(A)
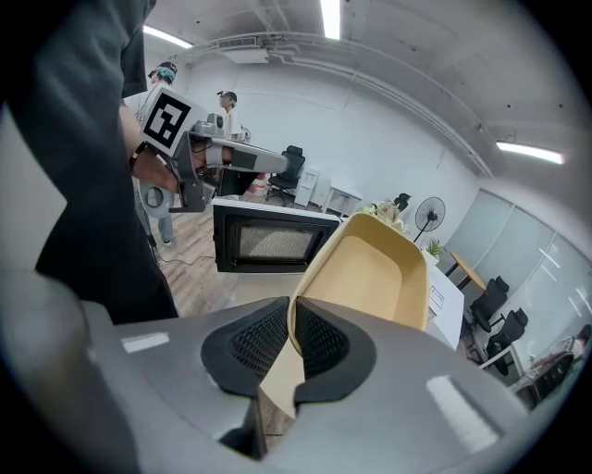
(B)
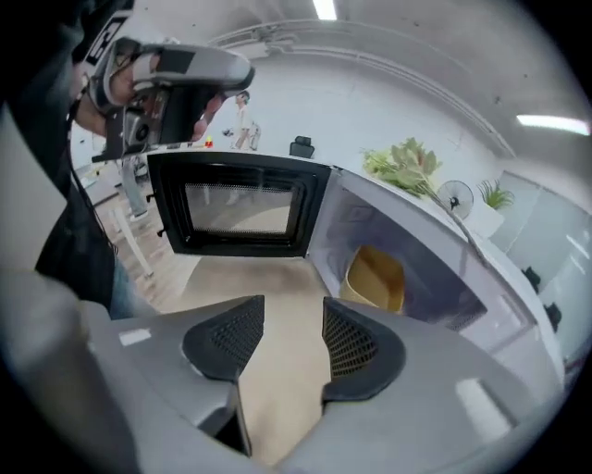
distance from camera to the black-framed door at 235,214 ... 29.0 centimeters
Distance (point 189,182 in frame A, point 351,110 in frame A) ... 357.1 centimeters
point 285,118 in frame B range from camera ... 257.5 centimeters
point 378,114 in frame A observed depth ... 218.1 centimeters
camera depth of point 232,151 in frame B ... 20.8 centimeters
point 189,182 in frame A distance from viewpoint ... 15.8 centimeters
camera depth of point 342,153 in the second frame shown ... 262.2 centimeters
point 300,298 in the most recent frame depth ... 29.6 centimeters
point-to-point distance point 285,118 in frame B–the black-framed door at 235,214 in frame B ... 339.6 centimeters
